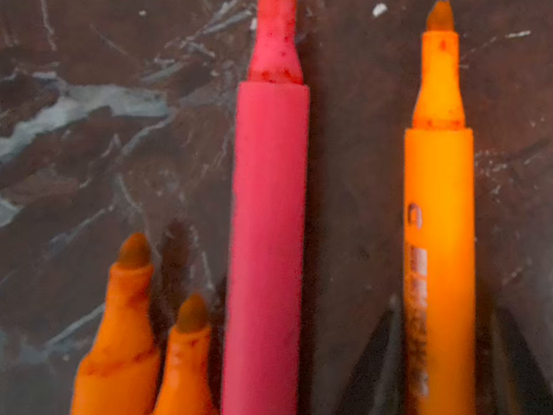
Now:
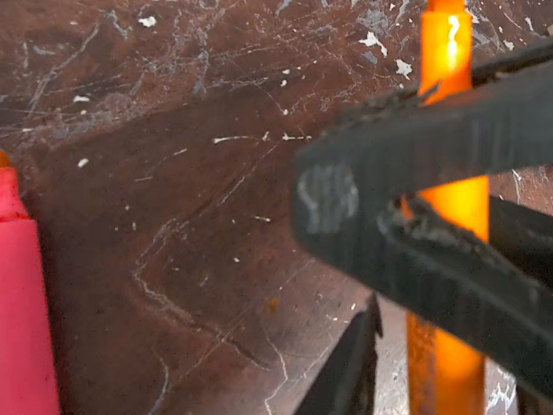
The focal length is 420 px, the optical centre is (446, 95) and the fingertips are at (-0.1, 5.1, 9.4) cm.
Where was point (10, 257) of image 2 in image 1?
[268, 141]
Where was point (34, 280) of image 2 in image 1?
[292, 187]
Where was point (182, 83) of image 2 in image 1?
out of view
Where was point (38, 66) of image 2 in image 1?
out of view
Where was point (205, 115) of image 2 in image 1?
out of view
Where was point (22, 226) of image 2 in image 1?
[289, 95]
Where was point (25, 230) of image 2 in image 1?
[292, 102]
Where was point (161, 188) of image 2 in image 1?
[476, 91]
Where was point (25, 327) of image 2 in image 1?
[270, 254]
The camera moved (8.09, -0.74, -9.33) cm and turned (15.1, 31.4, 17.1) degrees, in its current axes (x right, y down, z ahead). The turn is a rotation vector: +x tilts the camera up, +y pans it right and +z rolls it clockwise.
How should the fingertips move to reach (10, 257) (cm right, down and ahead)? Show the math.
Same point in image 1: (268, 141)
Lens distortion: small
Corrected for the turn = (268, 141) rotated by (-15.1, -31.4, -17.1) degrees = (-123, 470)
Shift in y = 470 - 257 = 213 px
Pixels from centre = 470 - 95 = 375 px
Depth = (focal length * move down - pixels from centre * move ahead) / shift = (420 * (-0.74) - 375 * (-9.33)) / 213 = (-310.8 - (-3498.75)) / 213 = 3187.95 / 213 = 15.0 cm
Right of the camera ≈ -15.6 cm
Down from the camera ≈ 5.4 cm
Offset = (right, down, depth) - fingertips = (-15.6, 5.4, 15.0) - (-0.1, 5.1, 9.4) = (-15.5, 0.3, 5.6) cm
Between the fingers? no
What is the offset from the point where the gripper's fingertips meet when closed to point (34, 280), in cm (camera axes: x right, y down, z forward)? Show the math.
Same point in image 1: (292, 187)
Lens distortion: small
Corrected for the turn = (292, 187) rotated by (-15.1, -31.4, -17.1) degrees = (-50, 525)
Shift in y = 525 - 280 = 245 px
Pixels from centre = 525 - 95 = 430 px
Depth = (focal length * move down - pixels from centre * move ahead) / shift = (420 * (-0.74) - 430 * (-9.33)) / 245 = (-310.8 - (-4011.9)) / 245 = 3701.1 / 245 = 15.1 cm
Right of the camera ≈ -14.9 cm
Down from the camera ≈ 6.2 cm
Offset = (right, down, depth) - fingertips = (-14.9, 6.2, 15.1) - (-0.1, 5.1, 9.4) = (-14.8, 1.1, 5.7) cm
Between the fingers? no
